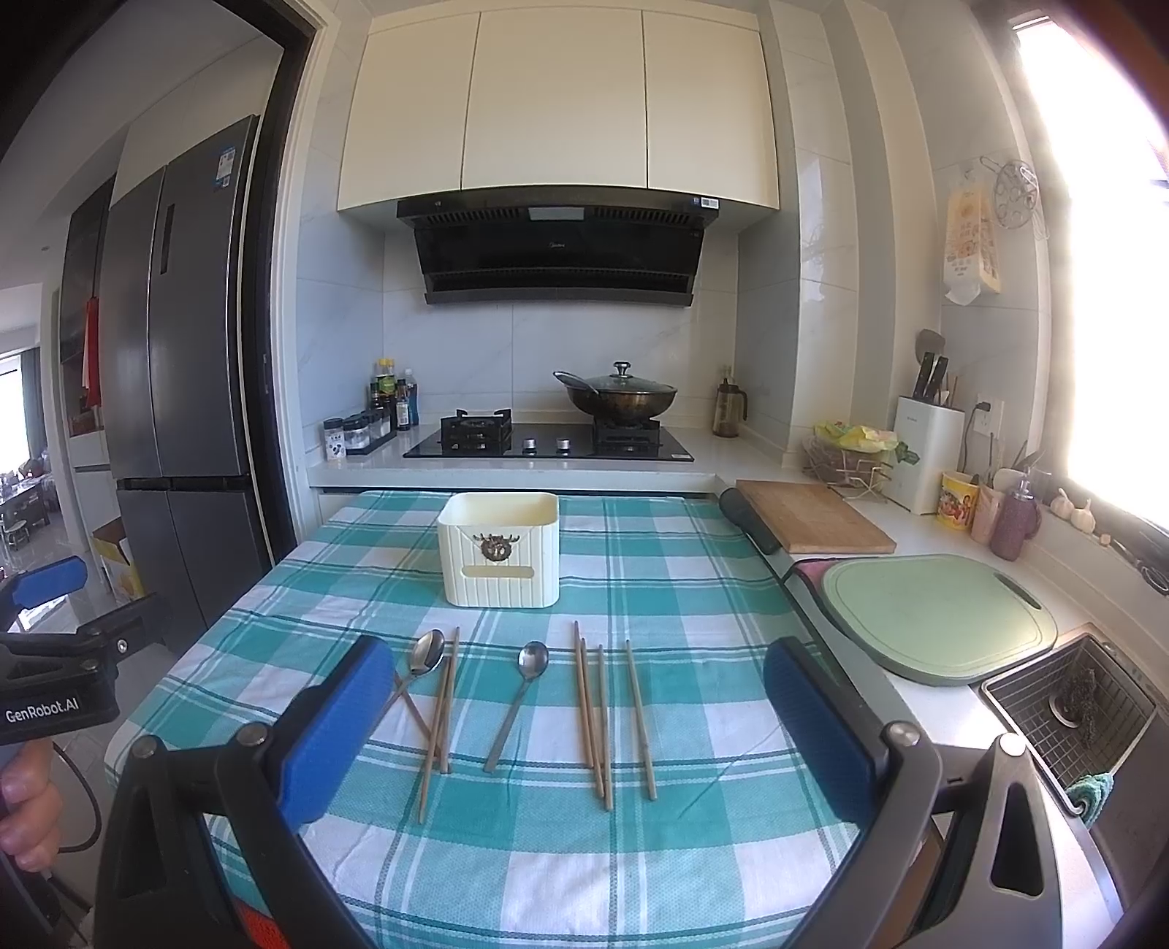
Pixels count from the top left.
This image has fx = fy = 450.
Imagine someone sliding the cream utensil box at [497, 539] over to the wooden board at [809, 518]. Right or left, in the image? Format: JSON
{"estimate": "right"}
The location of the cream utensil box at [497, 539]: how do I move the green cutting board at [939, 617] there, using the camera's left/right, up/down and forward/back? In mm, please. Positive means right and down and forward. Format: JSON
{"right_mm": -561, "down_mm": -100, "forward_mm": 144}
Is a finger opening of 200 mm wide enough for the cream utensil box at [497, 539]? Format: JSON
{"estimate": true}
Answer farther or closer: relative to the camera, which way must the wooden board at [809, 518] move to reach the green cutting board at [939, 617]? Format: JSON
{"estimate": "closer"}
